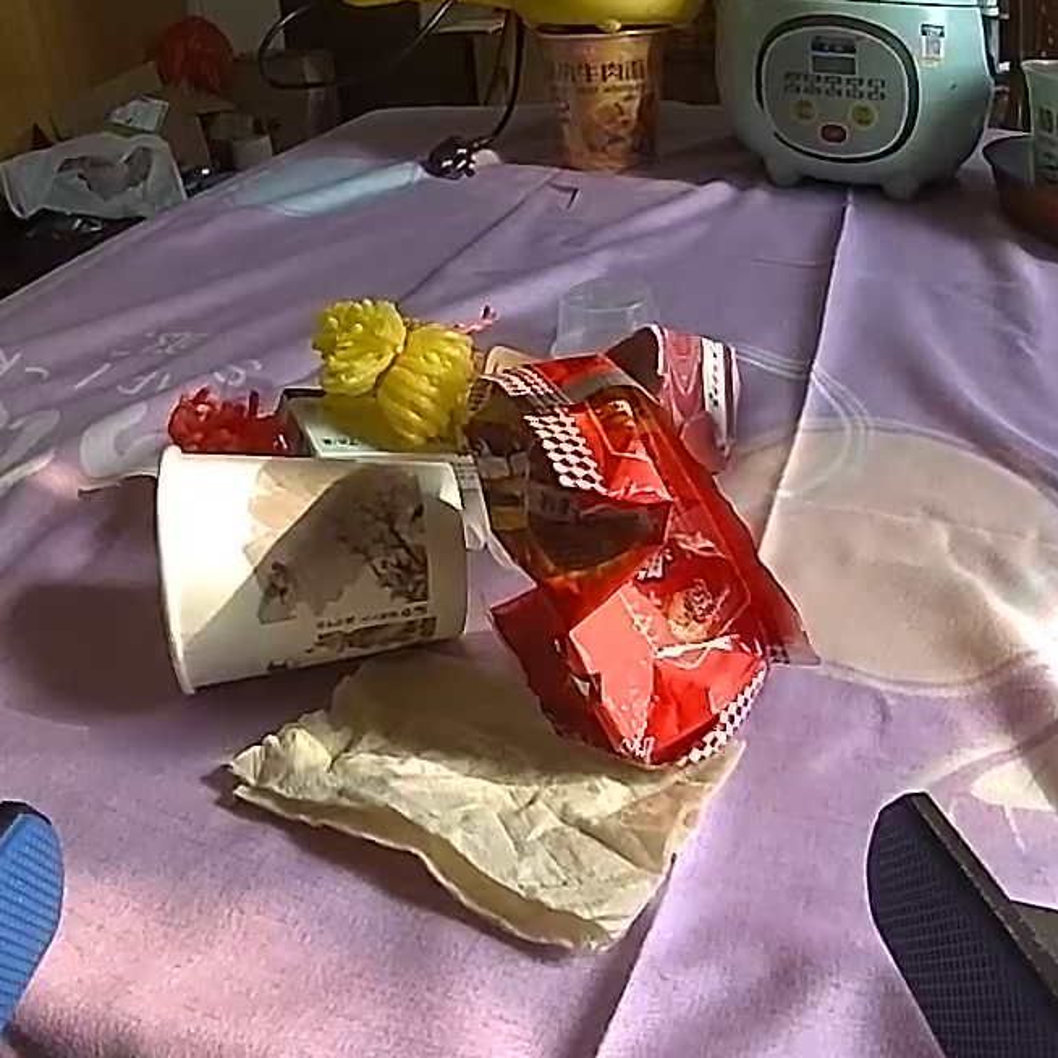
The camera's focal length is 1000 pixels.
- Which of the crumpled tissue at [482, 801] or the rice cooker at [853, 49] could be slid right, as the camera sees it, without getting any closer to the other?
- the rice cooker
- If the crumpled tissue at [482, 801] gets picked up only if it is not closer to the camera than the rice cooker at [853, 49], does the crumpled tissue at [482, 801] get picked up?
- no
- If you rotated the image a half turn, which side of the white paper cup at [304, 568] would the crumpled tissue at [482, 801] be on, right or left?
- left
